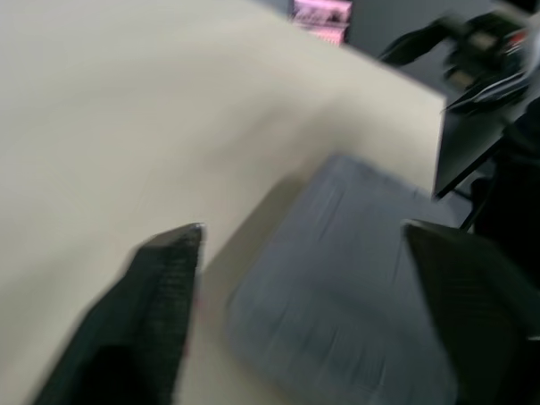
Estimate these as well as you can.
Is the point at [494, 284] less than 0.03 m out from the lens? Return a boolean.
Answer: False
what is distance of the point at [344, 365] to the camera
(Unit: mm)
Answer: 145 mm
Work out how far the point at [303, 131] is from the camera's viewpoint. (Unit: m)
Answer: 0.378 m
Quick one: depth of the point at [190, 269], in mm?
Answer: 87 mm
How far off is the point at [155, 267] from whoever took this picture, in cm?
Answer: 7.0 cm
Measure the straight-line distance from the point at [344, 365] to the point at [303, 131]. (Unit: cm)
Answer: 27.4 cm
